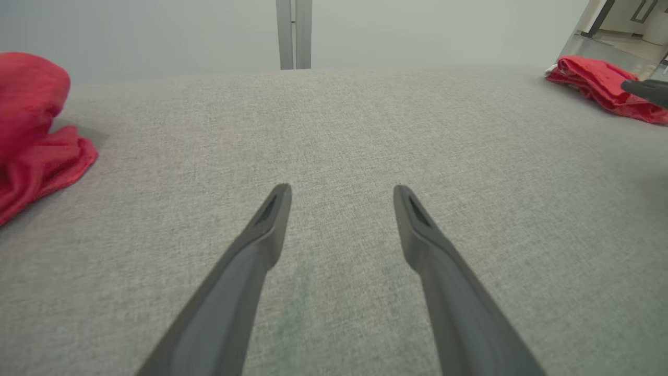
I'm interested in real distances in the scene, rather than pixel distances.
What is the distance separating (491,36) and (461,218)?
85.3 centimetres

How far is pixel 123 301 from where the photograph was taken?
11.5 cm

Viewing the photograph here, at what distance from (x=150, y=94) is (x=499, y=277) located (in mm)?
340

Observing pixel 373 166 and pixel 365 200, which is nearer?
pixel 365 200

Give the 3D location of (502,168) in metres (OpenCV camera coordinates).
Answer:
(0.138, -0.009, 0.209)

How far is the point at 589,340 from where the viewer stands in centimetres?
12.5

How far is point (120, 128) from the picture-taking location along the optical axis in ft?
0.682

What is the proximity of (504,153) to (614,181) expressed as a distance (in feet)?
0.332

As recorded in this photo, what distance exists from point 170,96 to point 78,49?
0.447m

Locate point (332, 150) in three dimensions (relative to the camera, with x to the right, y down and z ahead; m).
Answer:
(-0.002, -0.024, 0.206)

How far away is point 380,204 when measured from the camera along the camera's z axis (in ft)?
0.553

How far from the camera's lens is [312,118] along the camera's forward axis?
23.9 cm

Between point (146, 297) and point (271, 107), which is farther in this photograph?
point (271, 107)

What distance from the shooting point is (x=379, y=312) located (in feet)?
0.404

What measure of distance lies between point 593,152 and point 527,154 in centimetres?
8.8

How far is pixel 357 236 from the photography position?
15.0 centimetres

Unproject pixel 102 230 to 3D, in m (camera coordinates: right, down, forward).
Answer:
(-0.131, 0.029, 0.138)

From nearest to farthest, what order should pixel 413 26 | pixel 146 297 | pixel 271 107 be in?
pixel 146 297
pixel 271 107
pixel 413 26

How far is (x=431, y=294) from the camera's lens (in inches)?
2.81

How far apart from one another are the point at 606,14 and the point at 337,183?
4952mm

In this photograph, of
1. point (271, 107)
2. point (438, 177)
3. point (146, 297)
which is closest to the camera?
point (146, 297)

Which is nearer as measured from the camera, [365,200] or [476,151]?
[365,200]

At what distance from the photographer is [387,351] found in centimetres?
11.3
